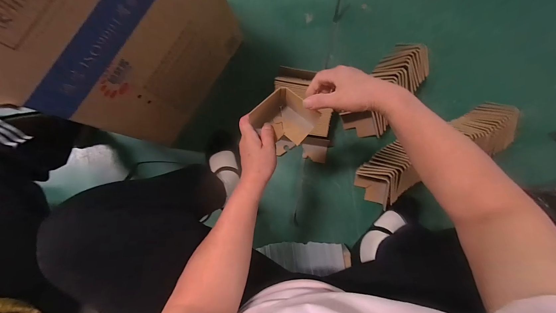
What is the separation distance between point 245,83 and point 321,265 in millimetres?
489

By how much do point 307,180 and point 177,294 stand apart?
1.464 feet

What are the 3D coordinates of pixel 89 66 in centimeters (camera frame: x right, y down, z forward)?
(-30.4, -14.6, 38.2)

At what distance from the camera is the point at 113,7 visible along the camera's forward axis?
0.364 meters

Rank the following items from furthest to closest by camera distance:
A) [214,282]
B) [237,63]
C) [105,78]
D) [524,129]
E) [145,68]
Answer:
[524,129], [237,63], [145,68], [105,78], [214,282]

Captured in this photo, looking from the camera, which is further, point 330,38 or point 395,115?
point 330,38

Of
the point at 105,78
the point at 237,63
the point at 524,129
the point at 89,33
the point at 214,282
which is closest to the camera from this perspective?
the point at 214,282

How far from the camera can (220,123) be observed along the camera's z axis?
0.654m

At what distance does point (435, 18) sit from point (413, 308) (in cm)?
100.6

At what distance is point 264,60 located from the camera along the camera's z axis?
68.8 centimetres

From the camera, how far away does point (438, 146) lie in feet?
0.953

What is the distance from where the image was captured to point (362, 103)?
1.079 feet

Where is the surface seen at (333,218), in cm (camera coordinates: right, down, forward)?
(15.6, 17.3, 66.3)

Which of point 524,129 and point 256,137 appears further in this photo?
point 524,129

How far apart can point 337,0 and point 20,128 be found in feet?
2.740

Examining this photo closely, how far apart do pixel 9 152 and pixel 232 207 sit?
1.498 ft

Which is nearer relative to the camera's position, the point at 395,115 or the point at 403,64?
the point at 395,115

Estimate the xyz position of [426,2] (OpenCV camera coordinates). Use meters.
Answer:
(0.532, -0.553, 0.848)

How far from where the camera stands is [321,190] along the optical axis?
2.204 feet

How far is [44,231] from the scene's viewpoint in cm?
26.4

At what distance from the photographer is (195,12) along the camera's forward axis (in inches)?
19.81

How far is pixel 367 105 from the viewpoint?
0.328m

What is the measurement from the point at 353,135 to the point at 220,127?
37.5 centimetres
